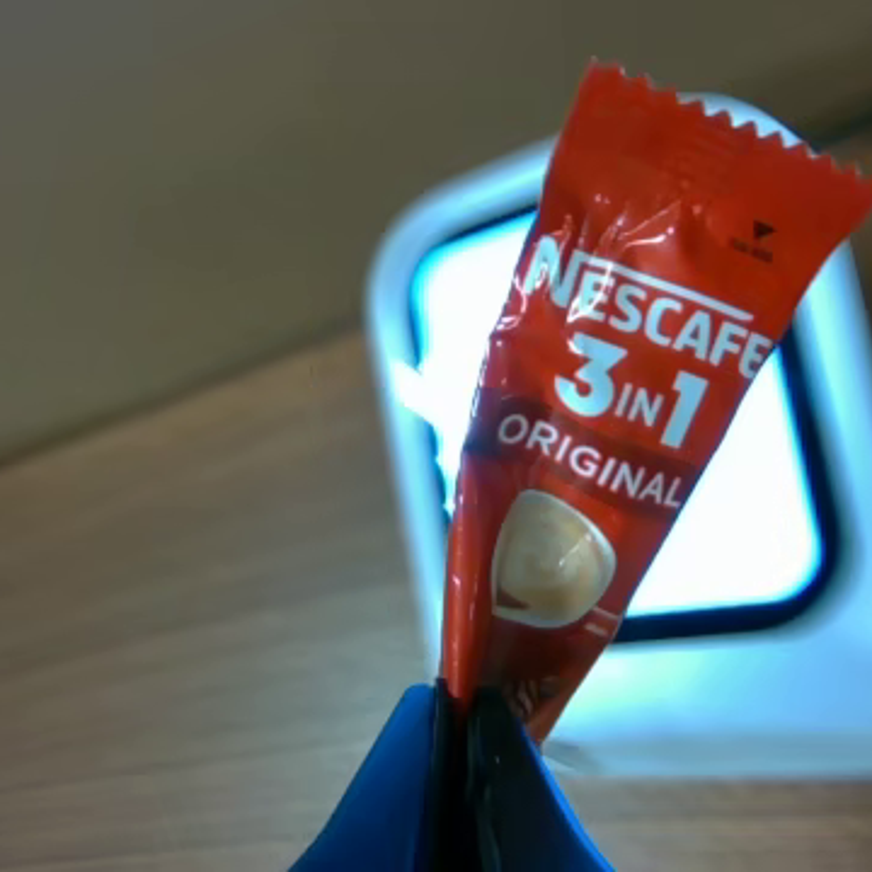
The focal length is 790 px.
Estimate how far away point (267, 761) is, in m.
0.248
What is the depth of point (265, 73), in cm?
18.8
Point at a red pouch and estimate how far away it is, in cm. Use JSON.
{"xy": [696, 216], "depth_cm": 7.5}
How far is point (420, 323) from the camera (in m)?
0.161
